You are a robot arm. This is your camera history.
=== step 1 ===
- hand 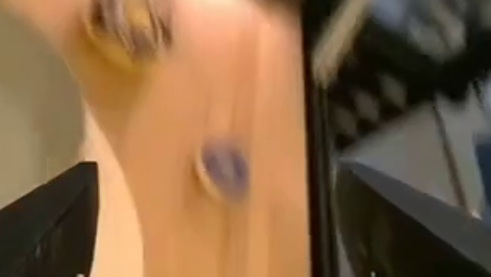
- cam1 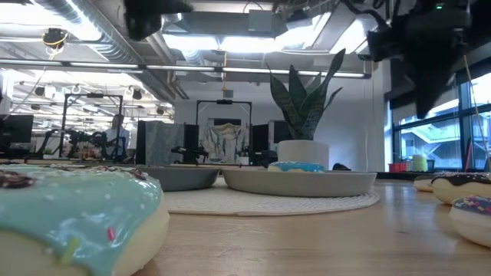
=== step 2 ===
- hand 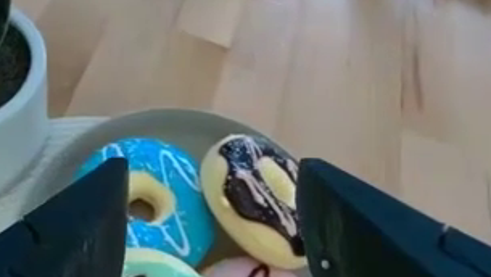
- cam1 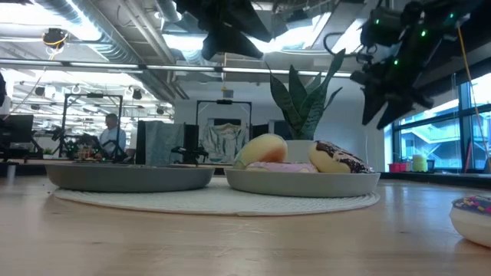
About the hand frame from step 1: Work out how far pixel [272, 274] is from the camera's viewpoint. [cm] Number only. 45.3
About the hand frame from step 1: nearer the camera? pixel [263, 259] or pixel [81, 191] pixel [81, 191]
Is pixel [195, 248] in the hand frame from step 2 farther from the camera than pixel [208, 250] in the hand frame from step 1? No
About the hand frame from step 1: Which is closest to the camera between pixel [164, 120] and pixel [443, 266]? pixel [443, 266]
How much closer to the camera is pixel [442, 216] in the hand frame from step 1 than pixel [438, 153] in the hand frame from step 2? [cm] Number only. 33.4
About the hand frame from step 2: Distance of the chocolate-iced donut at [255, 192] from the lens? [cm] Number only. 28.2
